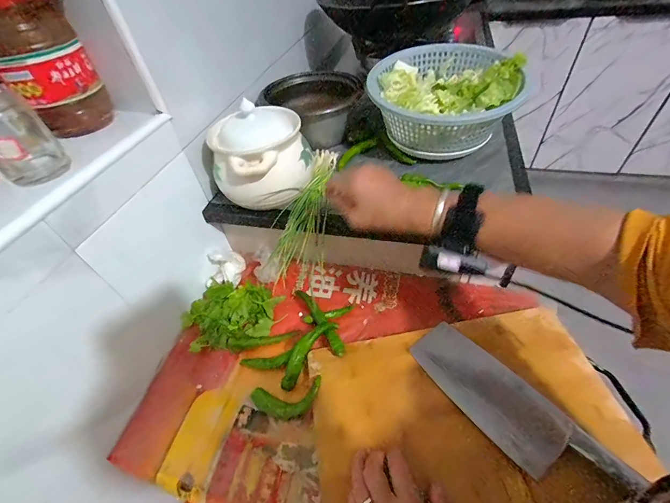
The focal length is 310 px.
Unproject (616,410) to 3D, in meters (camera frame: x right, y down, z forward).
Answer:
(0.362, 0.205, 0.405)

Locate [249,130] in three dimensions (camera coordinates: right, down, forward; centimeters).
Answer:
(-13.6, -19.3, 50.2)

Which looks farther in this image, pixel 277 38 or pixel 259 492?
pixel 277 38

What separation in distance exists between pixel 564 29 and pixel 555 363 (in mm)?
1474

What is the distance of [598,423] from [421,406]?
0.709ft

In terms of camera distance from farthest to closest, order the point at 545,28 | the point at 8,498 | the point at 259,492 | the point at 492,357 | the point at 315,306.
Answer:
the point at 545,28, the point at 8,498, the point at 315,306, the point at 492,357, the point at 259,492

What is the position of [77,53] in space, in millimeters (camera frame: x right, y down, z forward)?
(-319, -245, 389)

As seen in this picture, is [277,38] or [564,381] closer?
[564,381]

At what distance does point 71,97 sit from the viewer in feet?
1.29

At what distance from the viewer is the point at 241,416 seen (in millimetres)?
462

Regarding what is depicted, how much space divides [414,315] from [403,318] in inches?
0.72

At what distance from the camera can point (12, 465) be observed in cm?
75.6

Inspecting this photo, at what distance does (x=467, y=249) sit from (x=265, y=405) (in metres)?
0.35

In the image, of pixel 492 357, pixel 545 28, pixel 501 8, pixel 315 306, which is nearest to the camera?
pixel 492 357

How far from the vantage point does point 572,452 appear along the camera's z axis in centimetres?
36.8

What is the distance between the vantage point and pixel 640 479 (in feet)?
1.13

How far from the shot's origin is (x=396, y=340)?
0.49m

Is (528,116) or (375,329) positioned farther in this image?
(528,116)

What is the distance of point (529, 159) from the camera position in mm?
1714

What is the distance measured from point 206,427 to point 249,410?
6.9cm

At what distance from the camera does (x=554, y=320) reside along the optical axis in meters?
0.49

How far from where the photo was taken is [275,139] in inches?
20.56

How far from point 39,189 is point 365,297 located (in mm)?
491
